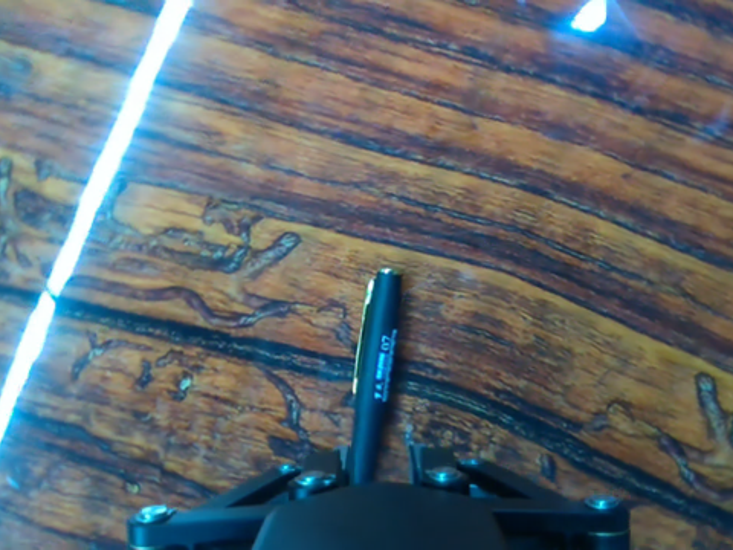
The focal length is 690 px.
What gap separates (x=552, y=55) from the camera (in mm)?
278

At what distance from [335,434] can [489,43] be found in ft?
0.573

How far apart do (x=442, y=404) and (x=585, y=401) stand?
0.193 feet

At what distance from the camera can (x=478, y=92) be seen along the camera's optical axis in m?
0.282

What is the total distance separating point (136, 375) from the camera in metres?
0.302

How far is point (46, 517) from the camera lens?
0.309m

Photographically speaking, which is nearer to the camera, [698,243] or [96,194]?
[698,243]

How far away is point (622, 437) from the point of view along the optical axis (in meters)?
0.281

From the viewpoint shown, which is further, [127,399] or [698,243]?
[127,399]

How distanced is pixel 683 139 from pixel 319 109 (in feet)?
0.487

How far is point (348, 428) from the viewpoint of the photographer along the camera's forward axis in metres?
0.293

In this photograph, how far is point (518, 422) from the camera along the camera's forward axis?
0.286 m

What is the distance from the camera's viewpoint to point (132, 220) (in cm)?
30.0

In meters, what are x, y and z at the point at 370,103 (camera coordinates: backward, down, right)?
(-0.287, -0.072, 0.002)

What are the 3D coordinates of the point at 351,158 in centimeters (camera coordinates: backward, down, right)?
(-28.9, -4.9, -0.6)

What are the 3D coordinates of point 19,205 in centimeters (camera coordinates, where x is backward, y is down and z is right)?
(-30.5, -3.0, -15.0)

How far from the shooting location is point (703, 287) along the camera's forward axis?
275mm

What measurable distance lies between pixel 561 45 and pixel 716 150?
0.075 metres

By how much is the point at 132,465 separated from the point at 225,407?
49mm

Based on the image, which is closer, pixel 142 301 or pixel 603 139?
pixel 603 139

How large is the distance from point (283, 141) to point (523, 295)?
11.9 centimetres
